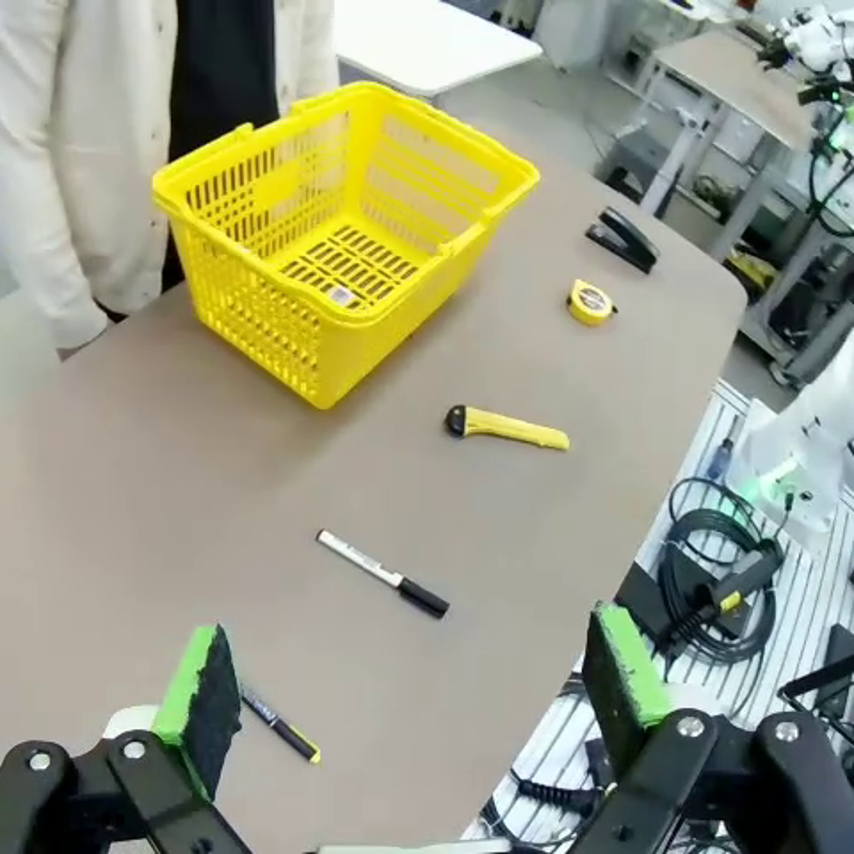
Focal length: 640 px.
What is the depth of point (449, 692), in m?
0.542
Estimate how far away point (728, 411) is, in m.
1.053
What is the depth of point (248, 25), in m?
0.560
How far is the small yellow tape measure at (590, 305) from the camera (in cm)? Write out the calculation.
Physical span ≈ 6.4 cm
Opposite edges: (569, 295), (611, 316)
Apparent span = √((611 - 569)² + (316 - 295)²) = 47 px
Depth = focal length × physical span / apparent span = 640 × 6.4 / 47 = 87.1 cm
